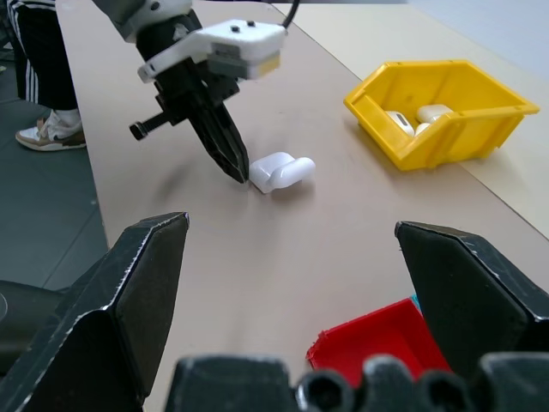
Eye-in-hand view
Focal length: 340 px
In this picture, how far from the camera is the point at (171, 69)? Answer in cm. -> 24.4 cm
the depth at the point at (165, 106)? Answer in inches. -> 10.8 in
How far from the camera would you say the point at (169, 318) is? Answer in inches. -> 3.2 in
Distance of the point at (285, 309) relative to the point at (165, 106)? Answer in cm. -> 18.6 cm
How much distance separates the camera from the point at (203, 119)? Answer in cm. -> 26.8 cm
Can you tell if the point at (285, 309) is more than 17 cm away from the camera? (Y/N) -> Y
